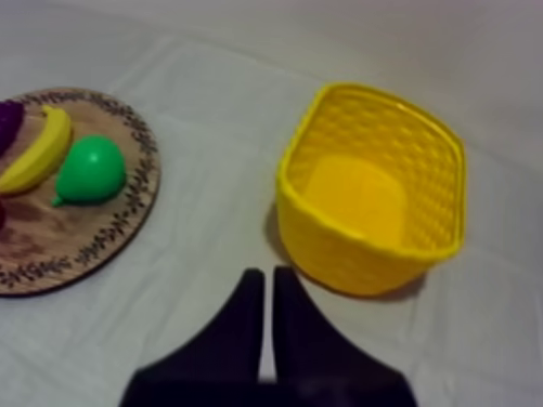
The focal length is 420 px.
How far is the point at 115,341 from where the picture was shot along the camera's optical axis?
348 mm

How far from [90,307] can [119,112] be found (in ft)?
0.85

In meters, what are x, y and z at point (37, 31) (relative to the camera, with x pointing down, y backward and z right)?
(-0.299, -0.610, -0.411)

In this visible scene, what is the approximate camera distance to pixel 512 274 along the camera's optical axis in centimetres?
47.5

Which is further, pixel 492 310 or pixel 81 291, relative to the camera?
pixel 492 310

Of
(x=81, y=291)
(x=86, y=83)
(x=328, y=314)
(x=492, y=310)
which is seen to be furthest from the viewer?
(x=86, y=83)

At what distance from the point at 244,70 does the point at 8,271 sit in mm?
435

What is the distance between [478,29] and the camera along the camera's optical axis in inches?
20.20

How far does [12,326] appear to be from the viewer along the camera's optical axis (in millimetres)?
332

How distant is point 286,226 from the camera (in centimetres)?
38.7

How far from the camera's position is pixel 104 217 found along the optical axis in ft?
1.36

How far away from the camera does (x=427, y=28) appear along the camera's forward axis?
1.777 feet

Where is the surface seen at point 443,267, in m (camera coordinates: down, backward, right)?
(0.076, -0.462, 0.202)

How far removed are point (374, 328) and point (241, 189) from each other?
21.1cm

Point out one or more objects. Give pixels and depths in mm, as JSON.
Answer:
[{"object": "board", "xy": [39, 244], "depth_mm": 387}, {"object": "basket", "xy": [375, 260], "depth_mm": 347}]

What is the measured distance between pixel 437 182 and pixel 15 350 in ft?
1.58

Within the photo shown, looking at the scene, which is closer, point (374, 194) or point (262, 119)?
point (374, 194)

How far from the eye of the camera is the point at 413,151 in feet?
1.63
